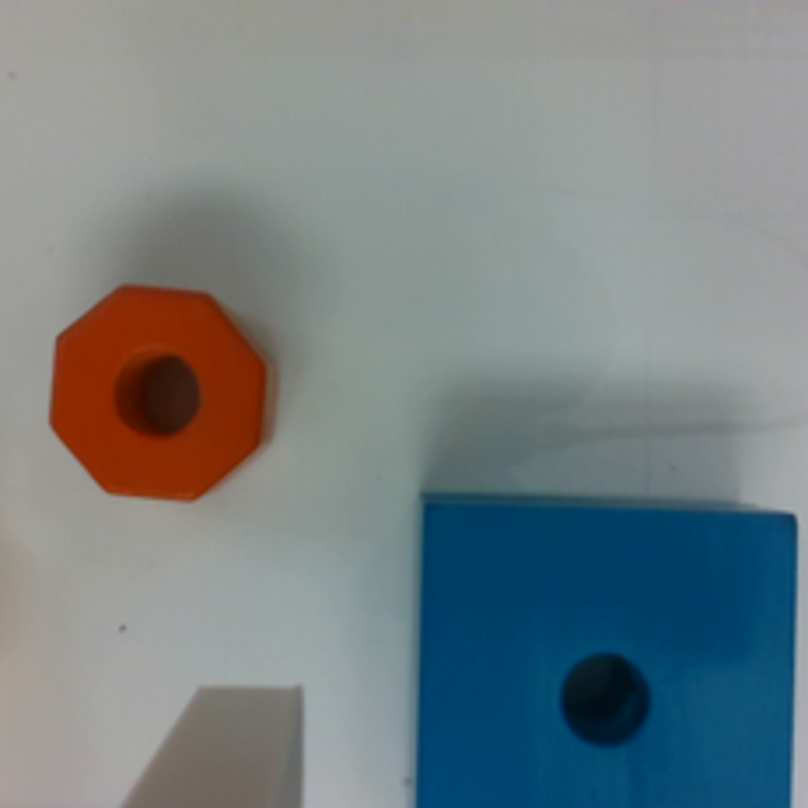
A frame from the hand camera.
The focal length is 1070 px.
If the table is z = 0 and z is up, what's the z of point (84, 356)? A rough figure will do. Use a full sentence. Measured up from the table, point (84, 356) is at 29 millimetres.
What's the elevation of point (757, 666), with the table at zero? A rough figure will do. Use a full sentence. Measured up from the table, point (757, 666) is at 29 millimetres.
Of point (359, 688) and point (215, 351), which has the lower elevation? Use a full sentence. The one that's lower is point (359, 688).
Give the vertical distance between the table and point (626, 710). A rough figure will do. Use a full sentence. Point (626, 710) is 20 millimetres above the table.
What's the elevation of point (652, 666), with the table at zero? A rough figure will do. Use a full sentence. Relative to the table, the height of point (652, 666) is 29 millimetres.
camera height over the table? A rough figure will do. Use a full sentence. The camera is 228 millimetres above the table.
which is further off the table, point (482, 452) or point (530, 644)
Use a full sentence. The one that's higher is point (530, 644).
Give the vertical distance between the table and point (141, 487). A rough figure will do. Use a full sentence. Point (141, 487) is 29 millimetres above the table.
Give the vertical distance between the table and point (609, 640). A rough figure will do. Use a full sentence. Point (609, 640) is 29 millimetres above the table.
